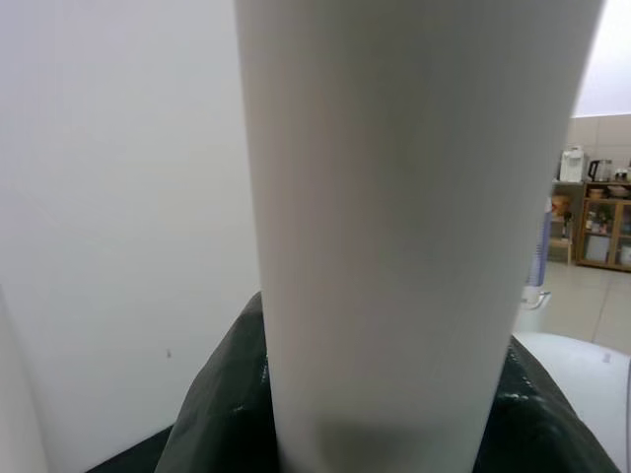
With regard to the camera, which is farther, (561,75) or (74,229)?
(74,229)

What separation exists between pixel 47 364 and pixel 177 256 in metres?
0.193

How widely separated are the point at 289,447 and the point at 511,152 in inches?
2.06

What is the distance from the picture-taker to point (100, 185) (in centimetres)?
47.5

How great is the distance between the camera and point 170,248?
1.793 feet

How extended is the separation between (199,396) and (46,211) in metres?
0.473

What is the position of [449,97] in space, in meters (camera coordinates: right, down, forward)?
(0.014, -0.016, 0.045)

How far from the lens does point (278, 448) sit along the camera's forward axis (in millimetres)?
62

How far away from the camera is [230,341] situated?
7.4 cm

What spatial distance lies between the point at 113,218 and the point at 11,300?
13.5 cm

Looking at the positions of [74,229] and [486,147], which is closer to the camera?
[486,147]

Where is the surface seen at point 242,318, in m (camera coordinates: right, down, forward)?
(-0.015, 0.017, 0.078)

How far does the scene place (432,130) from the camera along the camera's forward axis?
4.6cm

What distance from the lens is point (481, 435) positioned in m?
0.064

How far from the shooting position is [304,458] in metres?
0.060

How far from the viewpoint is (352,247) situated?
0.174 feet

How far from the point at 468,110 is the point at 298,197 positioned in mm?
23

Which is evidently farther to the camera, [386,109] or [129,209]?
[129,209]

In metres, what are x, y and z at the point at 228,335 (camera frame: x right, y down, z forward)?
(-0.019, 0.021, 0.081)

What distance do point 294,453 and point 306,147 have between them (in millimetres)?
46

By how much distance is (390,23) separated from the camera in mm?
43
